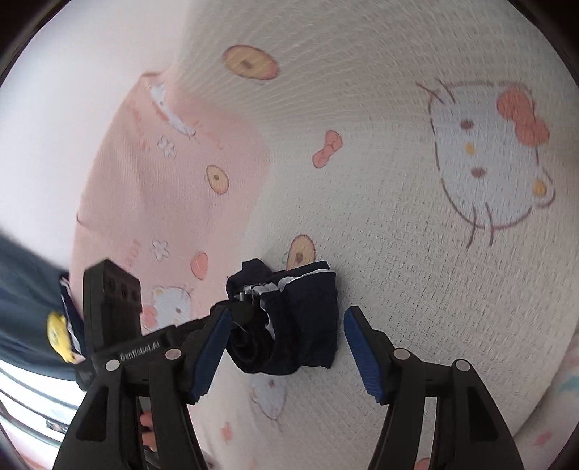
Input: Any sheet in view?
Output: yes
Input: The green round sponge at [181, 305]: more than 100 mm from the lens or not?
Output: not in view
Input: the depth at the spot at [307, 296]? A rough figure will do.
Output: 177 mm
